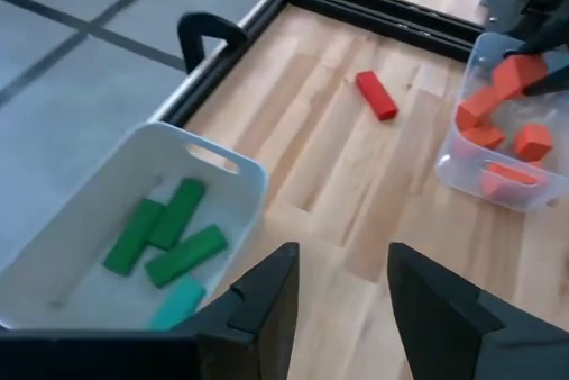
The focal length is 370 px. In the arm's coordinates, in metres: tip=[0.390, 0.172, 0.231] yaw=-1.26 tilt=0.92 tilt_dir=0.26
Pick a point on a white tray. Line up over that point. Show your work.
White tray: pixel (236, 200)
Going straight down, the gripper lands at: (310, 372)
Offset right in the picture ~ -0.080 m
Offset up in the picture ~ 0.159 m
Picture right, in the arm's axes = (cos(yaw), sin(yaw)) = (cos(-1.26), sin(-1.26)) = (0.306, -0.952)
Picture up, in the arm's axes = (-sin(yaw), cos(yaw)) = (0.952, 0.306)
Move = offset right * picture right + offset up * picture up = -0.080 * (0.306, -0.952) + 0.159 * (0.952, 0.306) = (0.127, 0.125) m
Target = tip + move = (0.390, 0.172) + (0.127, 0.125) = (0.517, 0.297) m
Length of the move = sqrt(0.127**2 + 0.125**2) = 0.178 m
Lined up to begin with (within 0.02 m)? 0.178 >= 0.02, so no
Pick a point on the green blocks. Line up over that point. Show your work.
Green blocks: pixel (168, 240)
Going straight down, the gripper lands at: (310, 372)
Offset right in the picture ~ -0.138 m
Offset up in the picture ~ 0.110 m
Picture right, in the arm's axes = (cos(yaw), sin(yaw)) = (cos(-1.26), sin(-1.26)) = (0.306, -0.952)
Picture up, in the arm's axes = (-sin(yaw), cos(yaw)) = (0.952, 0.306)
Move = offset right * picture right + offset up * picture up = -0.138 * (0.306, -0.952) + 0.110 * (0.952, 0.306) = (0.062, 0.165) m
Target = tip + move = (0.390, 0.172) + (0.062, 0.165) = (0.452, 0.337) m
Length of the move = sqrt(0.062**2 + 0.165**2) = 0.176 m
Lined up to begin with (within 0.02 m)? 0.176 >= 0.02, so no
